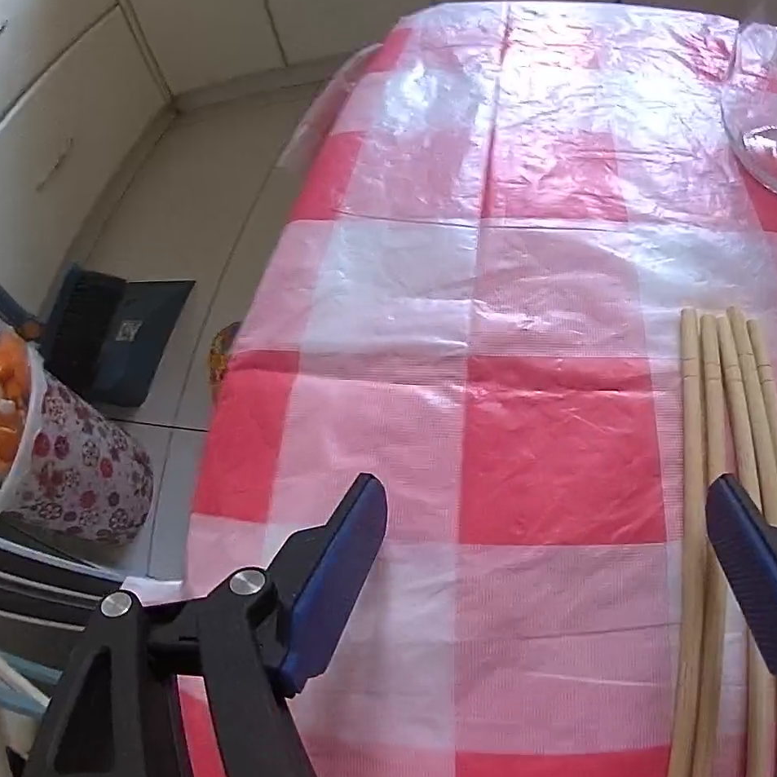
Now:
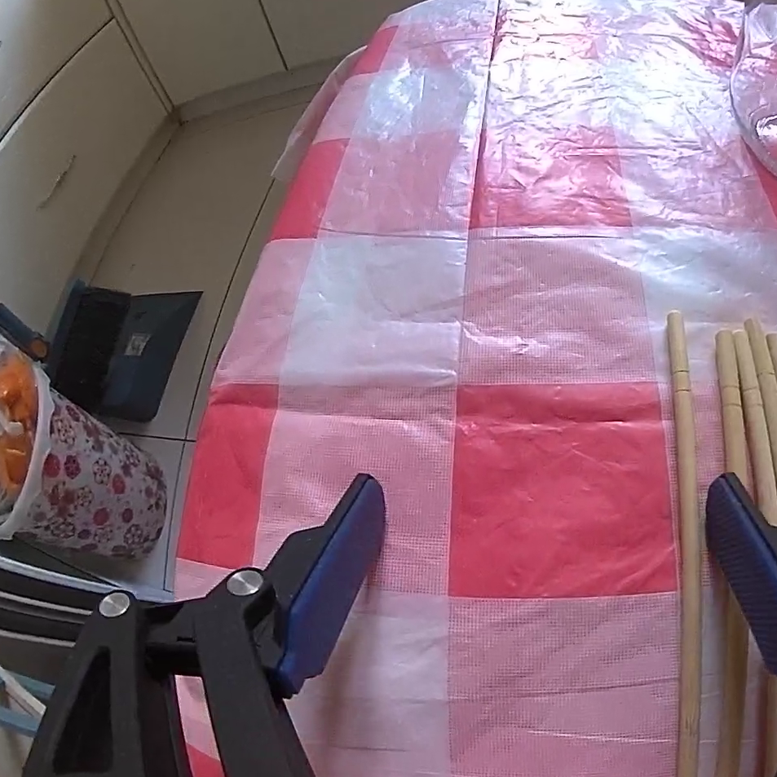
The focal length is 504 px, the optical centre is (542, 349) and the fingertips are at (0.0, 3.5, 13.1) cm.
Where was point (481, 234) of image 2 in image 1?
[491, 223]
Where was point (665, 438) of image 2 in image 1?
[655, 406]
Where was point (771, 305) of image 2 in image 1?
[752, 296]
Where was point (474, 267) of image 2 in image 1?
[484, 252]
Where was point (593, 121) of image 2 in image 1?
[593, 126]
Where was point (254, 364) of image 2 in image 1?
[276, 333]
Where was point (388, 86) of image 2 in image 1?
[403, 84]
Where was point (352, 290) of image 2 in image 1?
[370, 269]
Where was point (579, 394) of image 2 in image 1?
[578, 366]
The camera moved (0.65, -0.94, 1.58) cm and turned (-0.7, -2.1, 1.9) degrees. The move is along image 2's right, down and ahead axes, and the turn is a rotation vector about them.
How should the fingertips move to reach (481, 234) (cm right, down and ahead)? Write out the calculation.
In image 1: (491, 223)
Lens distortion: small
Corrected for the turn = (491, 223) rotated by (0.7, 2.1, -1.9) degrees = (505, 218)
Parallax in x = 505 - 481 = 24 px
Pixels from centre = 505 - 542 = -37 px
Depth = (focal length · move right - pixels from centre · move ahead) / parallax = (504 · 0.65 - (-37) · 1.58) / 24 = (327.6 - (-58.46)) / 24 = 386.06 / 24 = 16.1 cm
Right of the camera = (x - centre x) · depth / focal length = (481 - 542) · 16.1 / 504 = -1.9 cm
Down from the camera = (y - centre y) · depth / focal length = (234 - 349) · 16.1 / 504 = -3.7 cm
Offset = (right, down, depth) - fingertips = (-1.9, -3.7, 16.1) - (0.0, 3.5, 13.1) = (-1.9, -7.2, 3.0) cm
Between the fingers? no
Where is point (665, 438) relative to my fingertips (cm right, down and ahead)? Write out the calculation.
In image 1: (655, 406)
Lens distortion: small
Corrected for the turn = (655, 406) rotated by (0.7, 2.1, -1.9) degrees = (676, 396)
Parallax in y = 396 - 438 = -42 px
Pixels from centre = 396 - 349 = 47 px
Depth = (focal length · move down - pixels from centre · move ahead) / parallax = (504 · (-0.94) - 47 · 1.58) / (-42) = (-473.76 - 74.26) / (-42) = -548.02 / (-42) = 13.0 cm
Right of the camera ≈ 3.3 cm
Down from the camera ≈ 2.4 cm
Offset = (right, down, depth) - fingertips = (3.3, 2.4, 13.0) - (0.0, 3.5, 13.1) = (3.3, -1.1, -0.1) cm
Between the fingers? maybe
